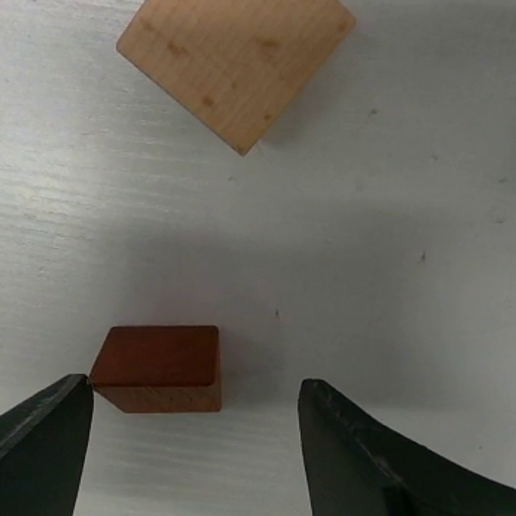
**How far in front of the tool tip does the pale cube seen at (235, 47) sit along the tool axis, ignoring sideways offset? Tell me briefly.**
About 0.6in.

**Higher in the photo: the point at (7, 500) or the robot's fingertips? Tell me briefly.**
In the photo, the robot's fingertips appear higher than the point at (7, 500).

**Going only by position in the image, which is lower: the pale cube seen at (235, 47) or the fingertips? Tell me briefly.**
In the image, the fingertips appear lower than the pale cube seen at (235, 47).

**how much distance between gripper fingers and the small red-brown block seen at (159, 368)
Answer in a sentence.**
I estimate 0.6in.

